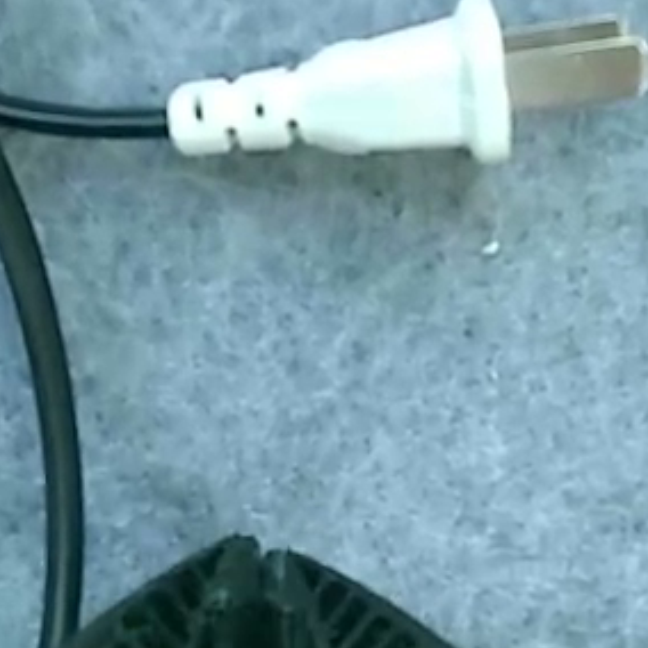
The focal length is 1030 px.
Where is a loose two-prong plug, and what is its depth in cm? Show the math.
Position in the image: (405, 83)
Edges: (246, 152), (629, 32)
Size in pixels = √((629 - 246)² + (152 - 32)²) = 401 px
True size ≈ 4.7 cm
Distance from the camera = focal length × true size / size in pixels = 1030 × 4.7 / 401 = 12.1 cm
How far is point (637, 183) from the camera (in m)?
0.136
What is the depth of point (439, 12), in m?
0.132
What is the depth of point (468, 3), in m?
0.118
